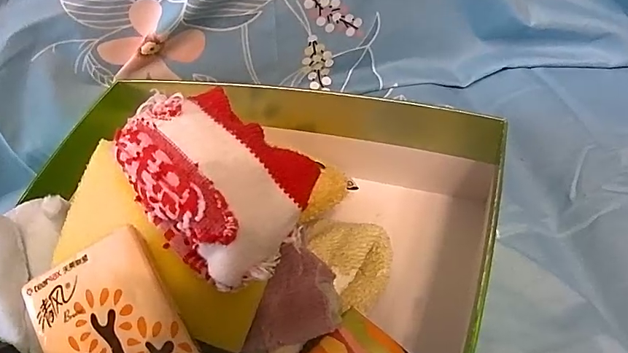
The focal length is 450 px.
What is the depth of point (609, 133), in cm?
31.7
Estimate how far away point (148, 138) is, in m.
0.143
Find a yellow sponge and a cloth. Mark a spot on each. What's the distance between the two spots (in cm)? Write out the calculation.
Yellow sponge: pixel (216, 318), depth: about 15.9 cm
Cloth: pixel (225, 192), depth: about 13.7 cm
Offset in the image plane: about 4.5 cm
Depth offset = 15.9 - 13.7 = 2.2 cm
Straight-line distance = sqrt(offset in the image plane^2 + depth offset^2) = sqrt(4.5^2 + 2.2^2) = 5.0 cm
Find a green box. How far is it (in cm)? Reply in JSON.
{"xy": [427, 166], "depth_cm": 26.8}
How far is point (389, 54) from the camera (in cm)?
35.5
